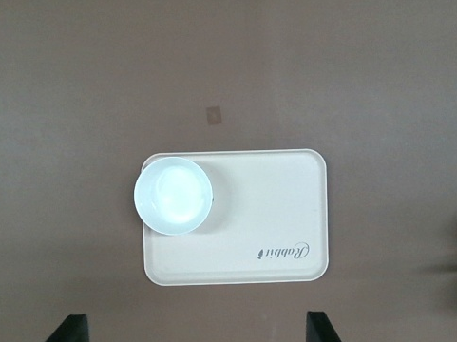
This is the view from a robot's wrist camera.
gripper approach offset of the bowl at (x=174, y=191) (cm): 43.3
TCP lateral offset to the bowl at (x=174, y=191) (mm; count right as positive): -68
